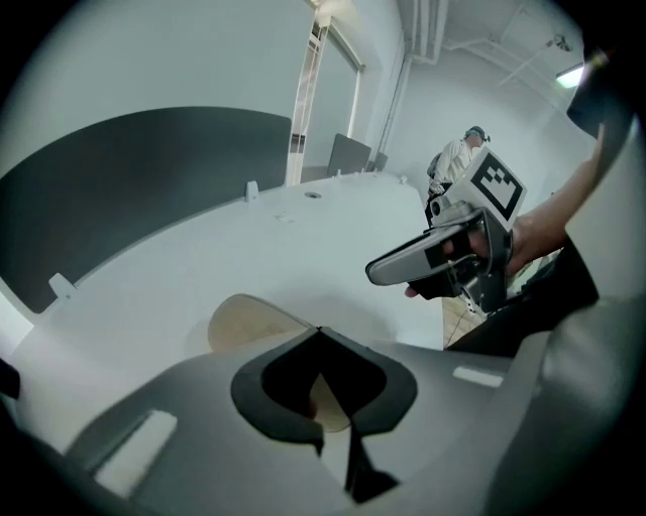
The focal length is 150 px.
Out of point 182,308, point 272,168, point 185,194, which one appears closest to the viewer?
point 182,308

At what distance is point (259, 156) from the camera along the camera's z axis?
0.382 m

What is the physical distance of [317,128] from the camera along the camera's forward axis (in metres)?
0.844

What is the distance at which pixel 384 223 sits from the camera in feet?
1.719

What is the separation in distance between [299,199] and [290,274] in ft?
1.118

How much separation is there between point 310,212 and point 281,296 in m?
0.304

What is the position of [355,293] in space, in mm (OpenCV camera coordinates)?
(64, 68, 262)

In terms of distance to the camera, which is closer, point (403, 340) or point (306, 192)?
point (403, 340)

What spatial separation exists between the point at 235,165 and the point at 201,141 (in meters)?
0.113

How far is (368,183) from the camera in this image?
3.223 ft

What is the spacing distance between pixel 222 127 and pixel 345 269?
422 mm

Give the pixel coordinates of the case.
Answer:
(252, 321)

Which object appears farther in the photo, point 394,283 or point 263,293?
point 263,293

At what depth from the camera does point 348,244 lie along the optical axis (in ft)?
1.217

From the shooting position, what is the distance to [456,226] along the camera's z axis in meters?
0.111

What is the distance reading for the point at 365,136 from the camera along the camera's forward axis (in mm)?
1164

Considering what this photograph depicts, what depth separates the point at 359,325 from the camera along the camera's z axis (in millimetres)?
218

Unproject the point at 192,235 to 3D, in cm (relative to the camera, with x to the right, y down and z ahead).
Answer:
(-27.8, -4.4, 27.3)
